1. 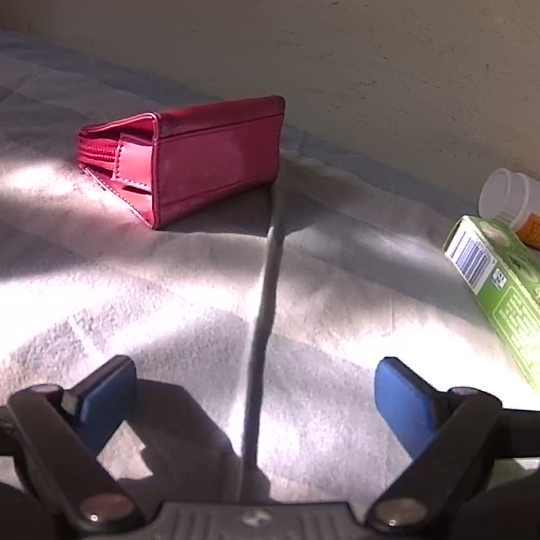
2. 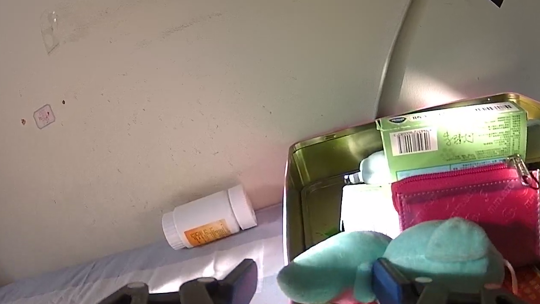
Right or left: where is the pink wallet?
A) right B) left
A) right
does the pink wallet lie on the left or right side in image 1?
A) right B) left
B) left
